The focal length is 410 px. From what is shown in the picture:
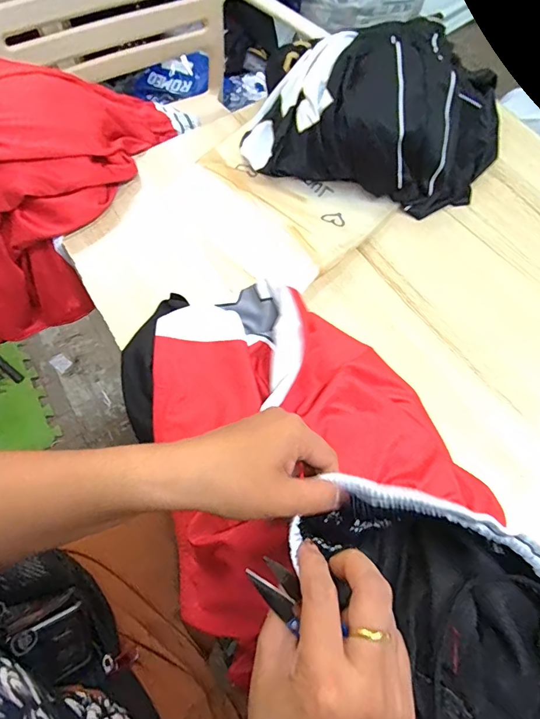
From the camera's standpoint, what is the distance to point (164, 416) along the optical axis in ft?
1.23

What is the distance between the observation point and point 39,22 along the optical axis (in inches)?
26.92

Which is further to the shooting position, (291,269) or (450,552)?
(291,269)

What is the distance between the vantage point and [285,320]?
0.38 metres

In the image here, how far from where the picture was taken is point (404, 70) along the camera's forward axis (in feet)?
1.47

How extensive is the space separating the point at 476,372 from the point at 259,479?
0.922ft

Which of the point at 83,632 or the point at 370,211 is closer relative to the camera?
the point at 83,632

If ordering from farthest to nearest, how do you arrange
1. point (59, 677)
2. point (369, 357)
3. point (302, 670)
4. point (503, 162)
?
point (503, 162) > point (369, 357) > point (59, 677) > point (302, 670)

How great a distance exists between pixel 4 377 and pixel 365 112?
3.406 feet

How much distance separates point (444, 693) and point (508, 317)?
1.114ft

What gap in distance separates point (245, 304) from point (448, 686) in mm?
339

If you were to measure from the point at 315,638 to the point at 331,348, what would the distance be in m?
0.26

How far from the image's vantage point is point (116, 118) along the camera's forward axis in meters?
0.52

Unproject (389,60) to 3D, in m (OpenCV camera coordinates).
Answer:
(0.130, -0.325, 0.449)

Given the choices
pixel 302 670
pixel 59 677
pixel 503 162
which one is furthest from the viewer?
pixel 503 162

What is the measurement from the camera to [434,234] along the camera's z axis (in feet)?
1.59

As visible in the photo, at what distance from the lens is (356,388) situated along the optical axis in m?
0.38

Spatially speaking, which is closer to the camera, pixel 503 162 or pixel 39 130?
pixel 39 130

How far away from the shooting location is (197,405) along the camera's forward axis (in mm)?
380

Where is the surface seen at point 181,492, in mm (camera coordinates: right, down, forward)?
(-51, 77, 238)

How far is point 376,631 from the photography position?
0.660ft

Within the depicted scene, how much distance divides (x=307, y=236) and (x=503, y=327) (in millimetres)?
229

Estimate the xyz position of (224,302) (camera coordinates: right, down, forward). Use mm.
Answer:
(-48, -61, 439)
